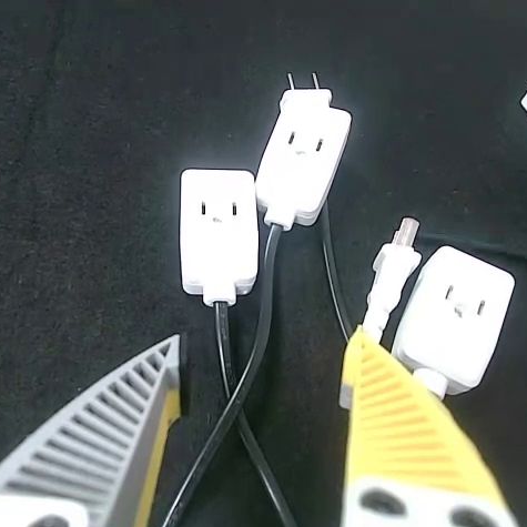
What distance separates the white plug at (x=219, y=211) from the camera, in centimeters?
roughly 19.4cm
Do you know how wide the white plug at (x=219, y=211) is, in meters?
roughly 0.029m
